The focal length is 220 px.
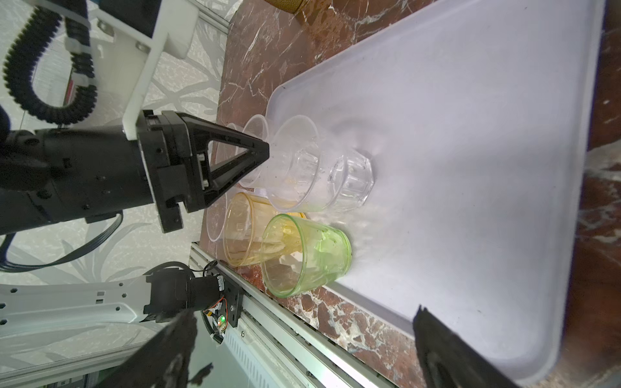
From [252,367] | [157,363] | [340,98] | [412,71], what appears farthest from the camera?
[252,367]

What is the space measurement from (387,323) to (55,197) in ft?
0.829

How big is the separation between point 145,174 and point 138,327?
2.444 feet

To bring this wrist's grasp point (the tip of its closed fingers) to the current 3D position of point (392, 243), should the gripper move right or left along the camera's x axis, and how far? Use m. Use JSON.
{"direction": "right", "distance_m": 0.087}

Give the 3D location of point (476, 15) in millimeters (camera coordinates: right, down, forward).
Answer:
(142, -137, 178)

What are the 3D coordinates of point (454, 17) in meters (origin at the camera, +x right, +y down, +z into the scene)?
(0.133, -0.145, 0.190)

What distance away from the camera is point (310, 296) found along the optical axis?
28.8 cm

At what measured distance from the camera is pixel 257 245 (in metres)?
0.241

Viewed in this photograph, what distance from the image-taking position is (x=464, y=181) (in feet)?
0.559

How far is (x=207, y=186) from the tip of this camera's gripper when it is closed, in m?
0.130

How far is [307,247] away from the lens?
0.189m

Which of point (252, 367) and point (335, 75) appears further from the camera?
point (252, 367)

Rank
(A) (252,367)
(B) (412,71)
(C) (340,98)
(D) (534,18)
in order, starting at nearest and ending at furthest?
1. (D) (534,18)
2. (B) (412,71)
3. (C) (340,98)
4. (A) (252,367)

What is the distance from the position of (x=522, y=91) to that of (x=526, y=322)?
0.470 ft

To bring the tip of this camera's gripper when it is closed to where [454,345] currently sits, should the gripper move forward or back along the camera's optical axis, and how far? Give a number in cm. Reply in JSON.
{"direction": "back", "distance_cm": 2.3}

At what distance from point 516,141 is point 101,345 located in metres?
0.947

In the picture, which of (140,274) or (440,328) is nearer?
(440,328)

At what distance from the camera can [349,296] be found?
0.227m

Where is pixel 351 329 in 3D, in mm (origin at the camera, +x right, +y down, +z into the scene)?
(53, 134, 234)

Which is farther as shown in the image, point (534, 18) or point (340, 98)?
point (340, 98)

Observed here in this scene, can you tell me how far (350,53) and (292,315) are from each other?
340 millimetres

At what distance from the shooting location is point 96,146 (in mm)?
139

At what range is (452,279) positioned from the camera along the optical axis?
16.9 cm

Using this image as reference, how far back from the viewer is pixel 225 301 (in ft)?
1.482

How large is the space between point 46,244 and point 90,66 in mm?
686

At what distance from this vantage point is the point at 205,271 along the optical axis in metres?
0.551

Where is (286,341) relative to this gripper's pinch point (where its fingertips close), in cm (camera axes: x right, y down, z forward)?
(-2.2, 14.3, 21.7)
